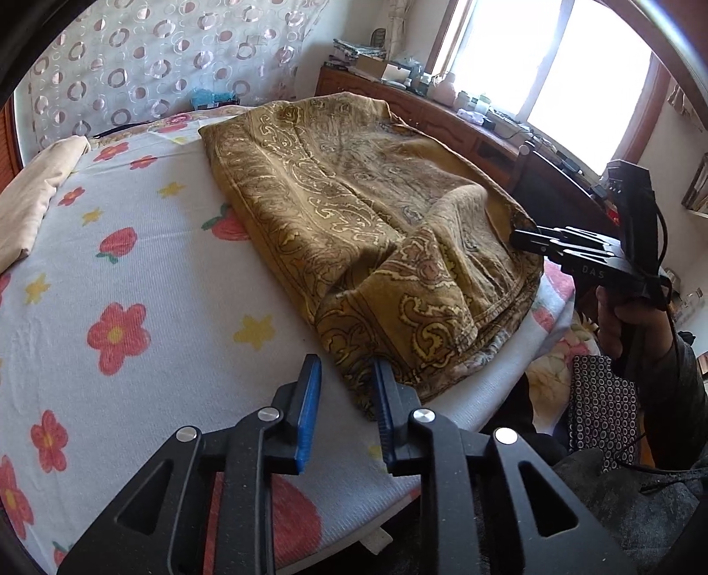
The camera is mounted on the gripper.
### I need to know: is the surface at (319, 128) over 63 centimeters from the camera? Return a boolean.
False

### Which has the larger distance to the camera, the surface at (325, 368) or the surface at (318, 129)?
The surface at (318, 129).

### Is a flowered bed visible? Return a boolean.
True

